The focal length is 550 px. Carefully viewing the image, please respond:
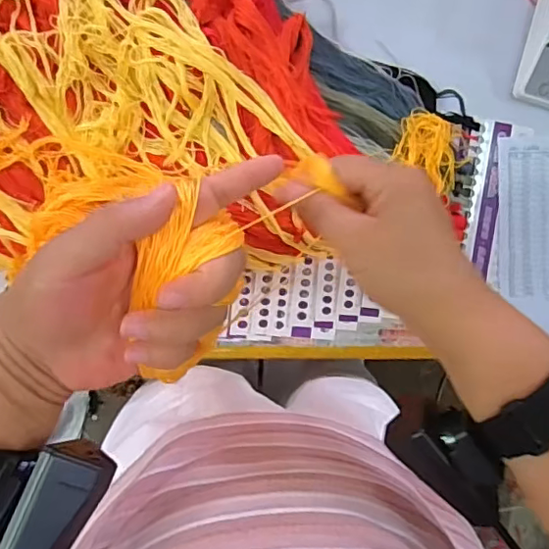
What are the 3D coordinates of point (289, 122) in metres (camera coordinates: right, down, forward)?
(0.018, -0.168, 0.590)

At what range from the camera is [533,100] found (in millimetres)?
642

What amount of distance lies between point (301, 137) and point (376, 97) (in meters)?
0.11

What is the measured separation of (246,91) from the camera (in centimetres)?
57.9

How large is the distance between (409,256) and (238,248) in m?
0.09

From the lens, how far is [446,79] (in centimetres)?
65.0

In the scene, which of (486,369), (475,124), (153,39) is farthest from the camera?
(475,124)

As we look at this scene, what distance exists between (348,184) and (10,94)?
1.406ft

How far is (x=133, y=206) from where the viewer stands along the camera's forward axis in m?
0.24

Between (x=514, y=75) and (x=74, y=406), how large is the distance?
111.3 cm

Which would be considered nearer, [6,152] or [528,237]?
[6,152]

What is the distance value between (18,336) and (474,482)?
0.24m

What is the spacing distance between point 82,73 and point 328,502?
18.47 inches

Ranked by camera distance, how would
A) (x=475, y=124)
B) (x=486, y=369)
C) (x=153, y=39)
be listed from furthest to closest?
(x=475, y=124) → (x=153, y=39) → (x=486, y=369)

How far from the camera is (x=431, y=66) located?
64.9cm

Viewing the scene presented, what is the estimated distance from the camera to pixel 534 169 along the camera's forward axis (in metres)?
0.67

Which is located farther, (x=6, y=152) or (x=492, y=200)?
(x=492, y=200)

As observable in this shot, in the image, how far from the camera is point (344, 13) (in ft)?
2.09

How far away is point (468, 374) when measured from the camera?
0.910 ft

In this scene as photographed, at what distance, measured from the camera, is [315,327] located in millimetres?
679

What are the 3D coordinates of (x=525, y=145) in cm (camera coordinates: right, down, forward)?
(32.1, -16.5, 66.6)

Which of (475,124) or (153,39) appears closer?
(153,39)

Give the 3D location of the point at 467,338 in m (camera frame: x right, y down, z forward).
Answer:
(0.098, 0.032, 0.275)
